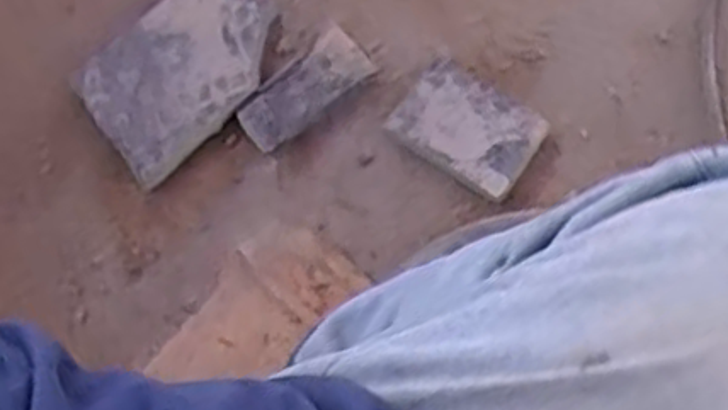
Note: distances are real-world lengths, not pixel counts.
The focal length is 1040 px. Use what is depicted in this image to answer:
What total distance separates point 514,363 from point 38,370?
14.0cm

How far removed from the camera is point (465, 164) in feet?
2.71

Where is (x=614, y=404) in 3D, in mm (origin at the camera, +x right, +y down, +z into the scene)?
(75, 59, 310)

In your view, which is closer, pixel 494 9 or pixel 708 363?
pixel 708 363

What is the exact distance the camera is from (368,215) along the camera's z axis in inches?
33.25

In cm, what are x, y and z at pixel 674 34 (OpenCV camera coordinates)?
(26.1, -14.3, 86.0)

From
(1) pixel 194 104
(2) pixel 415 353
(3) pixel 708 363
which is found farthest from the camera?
(1) pixel 194 104

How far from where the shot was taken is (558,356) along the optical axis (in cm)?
31.8

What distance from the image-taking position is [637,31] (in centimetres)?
86.2

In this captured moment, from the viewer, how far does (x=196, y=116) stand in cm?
84.5

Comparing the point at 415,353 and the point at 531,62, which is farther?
the point at 531,62

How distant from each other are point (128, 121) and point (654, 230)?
59.2cm

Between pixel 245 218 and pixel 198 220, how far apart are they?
0.04 metres

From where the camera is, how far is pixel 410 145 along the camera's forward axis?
2.743 ft

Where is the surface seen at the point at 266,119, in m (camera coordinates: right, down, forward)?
(-0.080, -0.070, 0.852)

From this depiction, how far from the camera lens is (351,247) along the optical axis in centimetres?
85.0

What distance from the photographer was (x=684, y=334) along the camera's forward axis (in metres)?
0.31

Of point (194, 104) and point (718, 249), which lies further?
point (194, 104)

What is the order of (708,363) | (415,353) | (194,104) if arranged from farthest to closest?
(194,104) → (415,353) → (708,363)

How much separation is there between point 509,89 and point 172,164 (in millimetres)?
282

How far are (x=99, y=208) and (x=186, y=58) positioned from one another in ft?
0.46

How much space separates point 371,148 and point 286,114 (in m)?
0.07

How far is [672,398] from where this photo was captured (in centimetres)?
30.8
